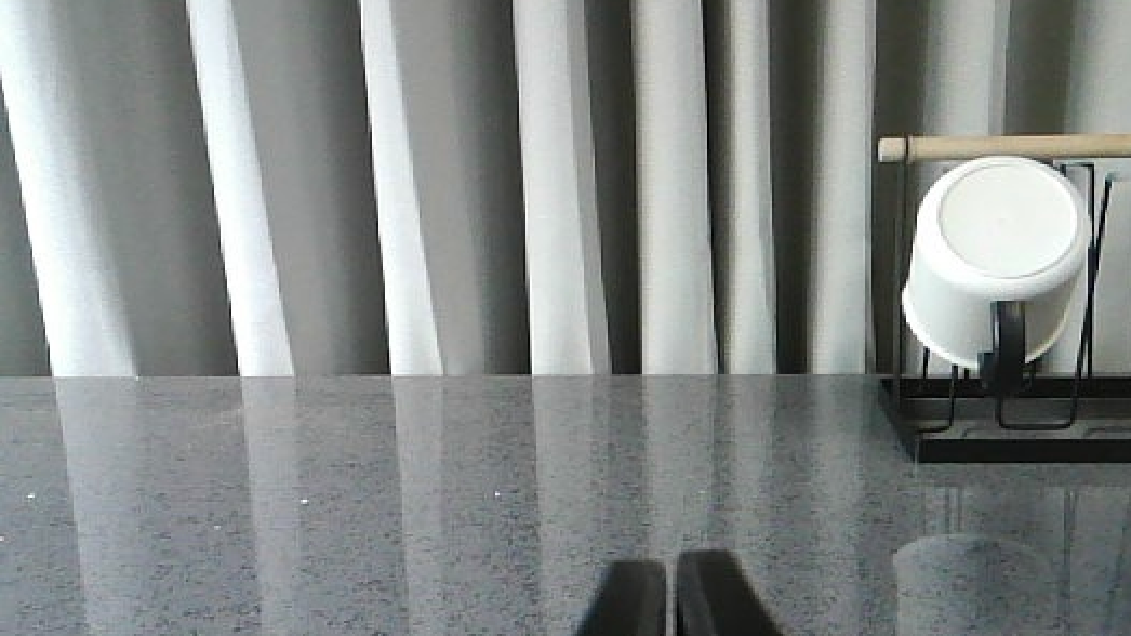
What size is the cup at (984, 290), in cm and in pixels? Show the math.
Real size ≈ 11.7 cm
Edges: (961, 366), (1024, 159)
Size in pixels = sqrt((1024 - 961)^2 + (366 - 159)^2) = 216 px
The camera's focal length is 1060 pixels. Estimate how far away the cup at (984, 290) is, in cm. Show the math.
Depth = focal length * real size / size in pixels = 1060 * 11.7 / 216 = 57.4 cm
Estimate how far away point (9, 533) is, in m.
0.525
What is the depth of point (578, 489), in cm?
56.8
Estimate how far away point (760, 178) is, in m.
0.758
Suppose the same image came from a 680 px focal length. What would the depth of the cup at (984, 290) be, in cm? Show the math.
Depth = focal length * real size / size in pixels = 680 * 11.7 / 216 = 36.8 cm
